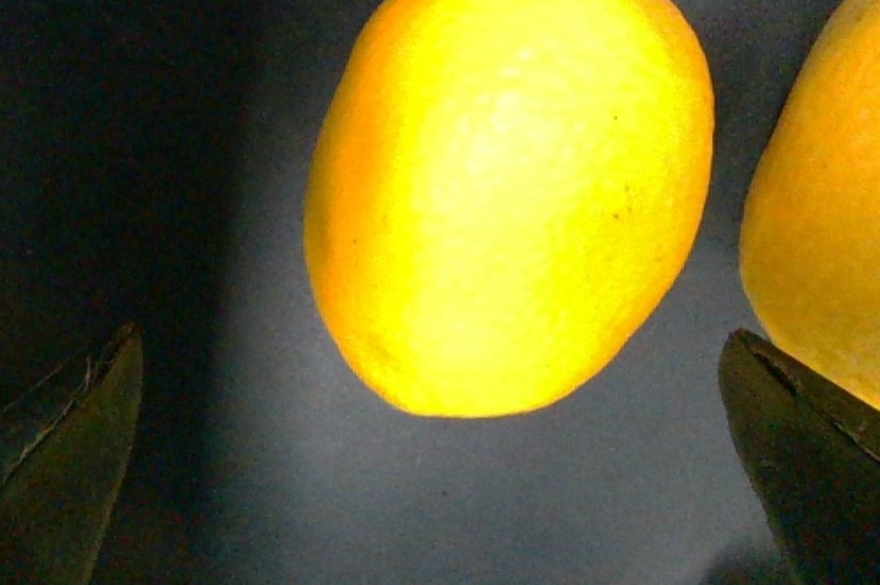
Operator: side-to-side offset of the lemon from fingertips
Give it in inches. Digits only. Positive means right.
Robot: +0.4
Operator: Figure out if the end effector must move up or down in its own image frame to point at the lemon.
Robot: up
